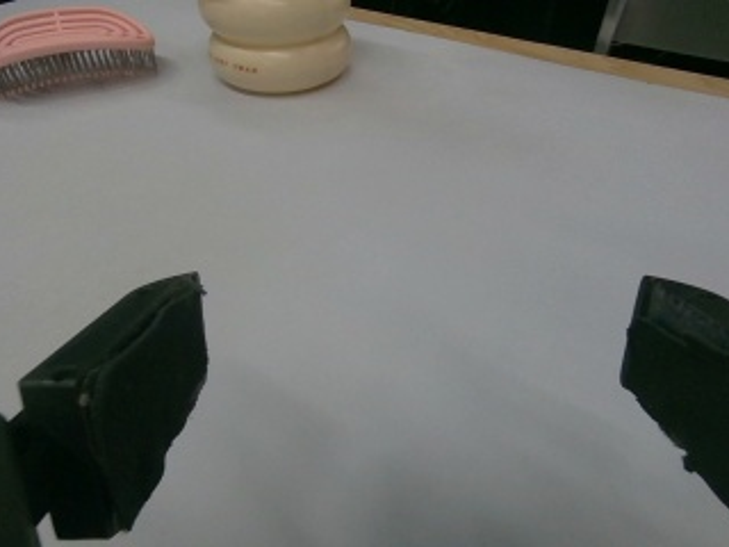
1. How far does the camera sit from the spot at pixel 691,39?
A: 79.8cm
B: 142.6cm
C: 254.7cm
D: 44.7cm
B
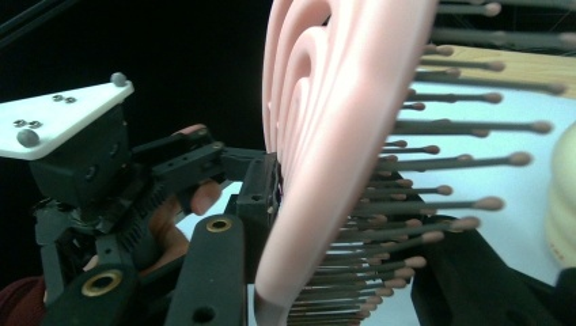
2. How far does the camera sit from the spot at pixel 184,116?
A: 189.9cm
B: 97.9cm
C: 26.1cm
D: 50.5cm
B
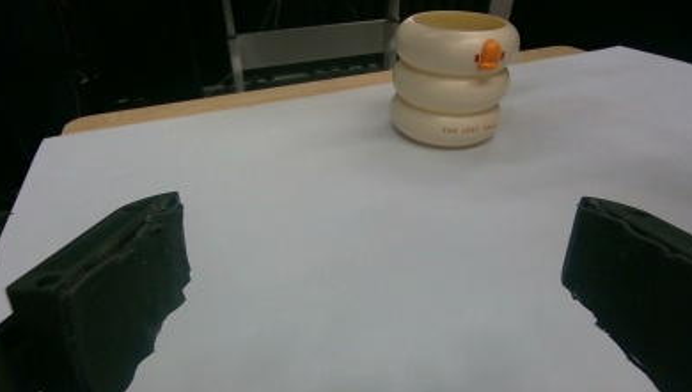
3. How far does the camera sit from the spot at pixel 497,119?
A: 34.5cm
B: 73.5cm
A
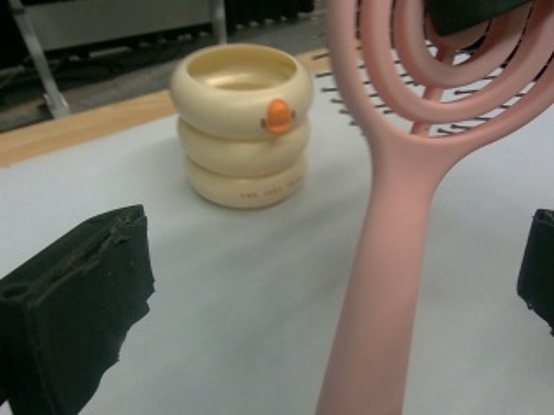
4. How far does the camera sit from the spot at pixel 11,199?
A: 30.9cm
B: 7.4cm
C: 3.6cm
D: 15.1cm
A
